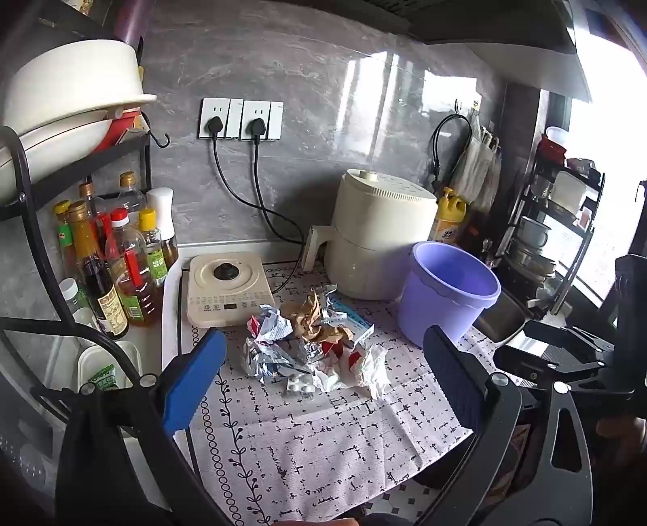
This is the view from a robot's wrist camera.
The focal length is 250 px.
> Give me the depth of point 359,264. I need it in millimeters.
505
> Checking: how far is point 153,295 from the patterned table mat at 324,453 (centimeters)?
38.3
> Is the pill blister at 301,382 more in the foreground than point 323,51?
yes
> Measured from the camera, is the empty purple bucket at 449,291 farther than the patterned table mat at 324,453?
yes
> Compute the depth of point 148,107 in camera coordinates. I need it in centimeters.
33.8
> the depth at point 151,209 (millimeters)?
375
